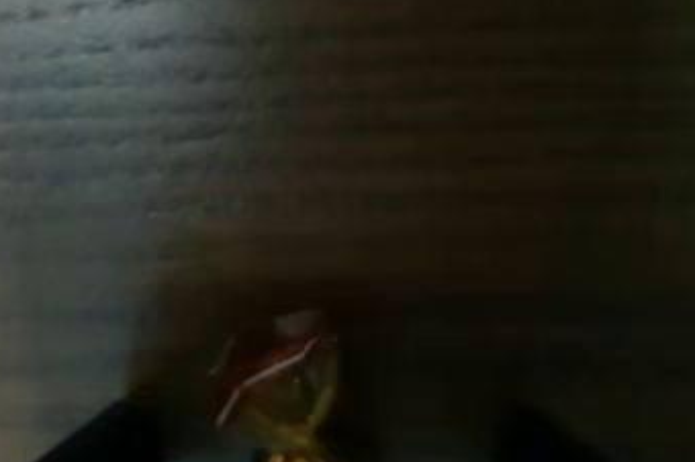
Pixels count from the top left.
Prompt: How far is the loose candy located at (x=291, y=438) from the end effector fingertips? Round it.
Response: Close to 2cm.

